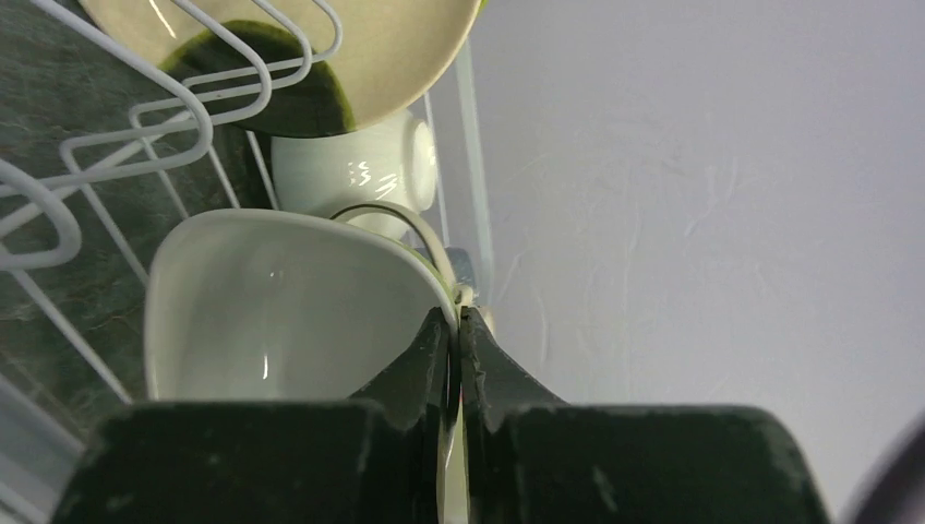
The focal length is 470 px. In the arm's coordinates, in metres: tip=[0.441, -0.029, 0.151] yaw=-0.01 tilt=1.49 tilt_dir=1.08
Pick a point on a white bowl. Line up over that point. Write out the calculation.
White bowl: pixel (290, 297)
Spot straight below the gripper: (228, 319)
Gap right in the picture: about 0.006 m
Gap up in the picture: about 0.008 m
Picture right, in the arm's axes = (cos(yaw), sin(yaw)) = (cos(-0.01), sin(-0.01)) = (1.000, -0.010)
Picture up, in the arm's axes = (-sin(yaw), cos(yaw)) = (0.010, 1.000)
Move = gap right * picture right + gap up * picture up = 0.006 * (1.000, -0.010) + 0.008 * (0.010, 1.000) = (0.006, 0.008) m
Target = tip + move = (0.441, -0.029) + (0.006, 0.008) = (0.447, -0.021) m
Length of the move = sqrt(0.006^2 + 0.008^2) = 0.010 m
Lined up before moving (within 0.02 m)? 0.010 < 0.02, so yes
